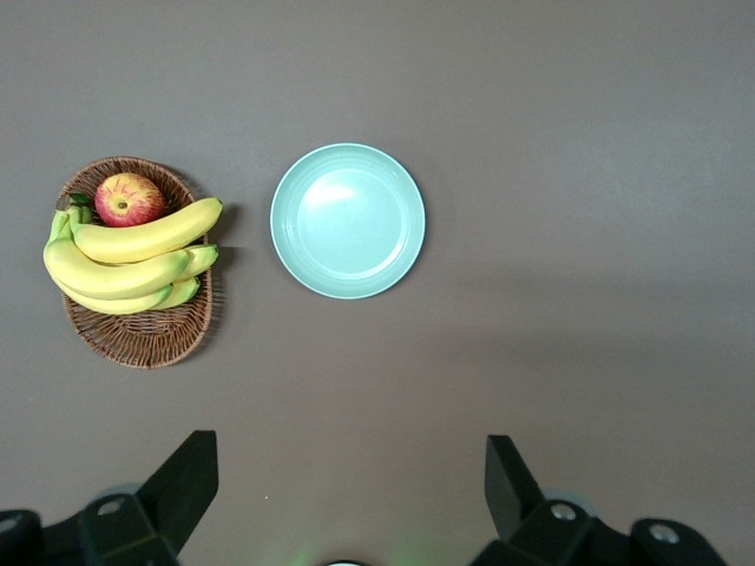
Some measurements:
Can you estimate how wide the mint-green plate actually is?
A) 0.38 meters B) 0.73 meters C) 1.39 meters D) 0.20 meters

D

How far is the wicker basket from where the picture was taken?
A) 0.63 meters B) 0.21 meters C) 0.36 meters

A

